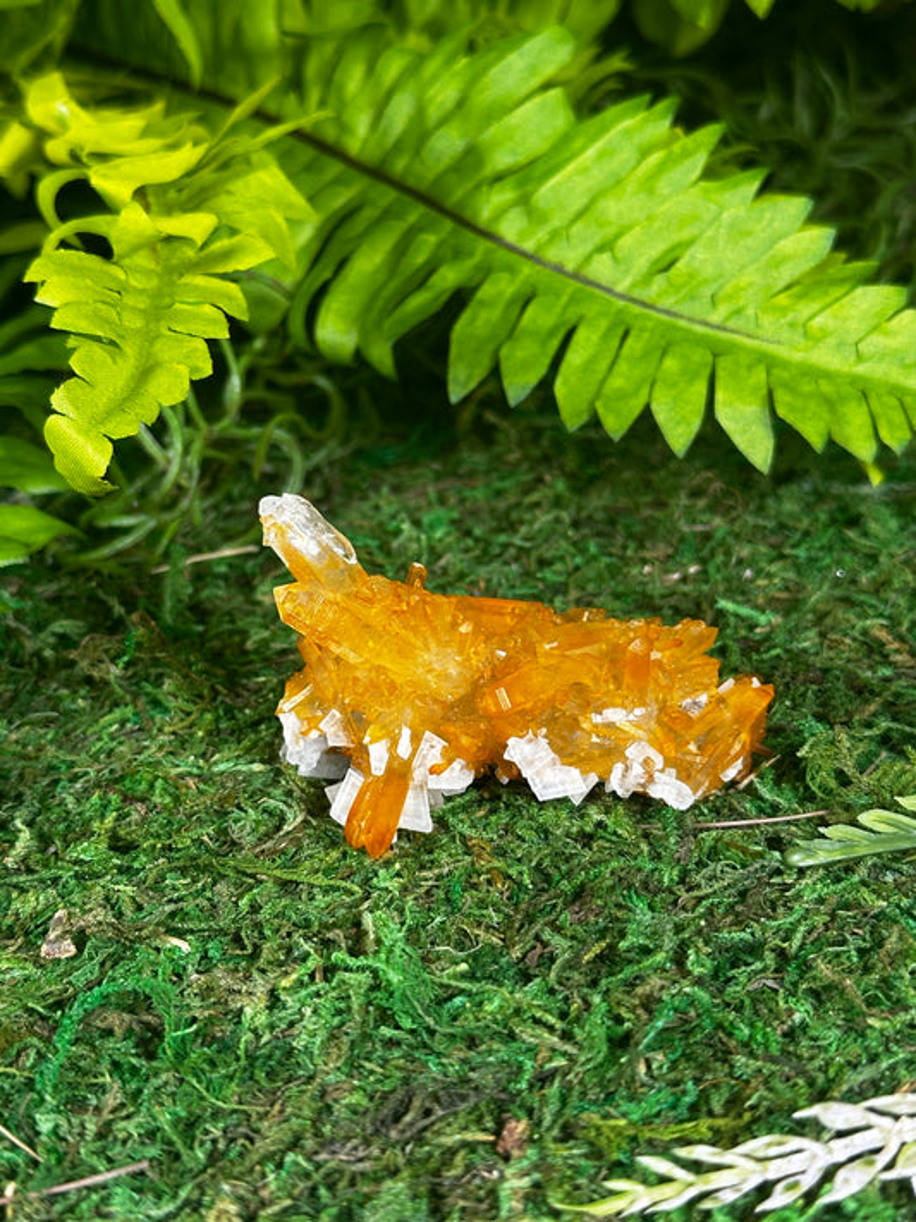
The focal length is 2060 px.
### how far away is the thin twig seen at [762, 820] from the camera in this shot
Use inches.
11.8 inches

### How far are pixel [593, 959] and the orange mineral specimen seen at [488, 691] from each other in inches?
1.6 inches

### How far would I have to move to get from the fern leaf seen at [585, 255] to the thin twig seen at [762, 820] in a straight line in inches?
4.5 inches

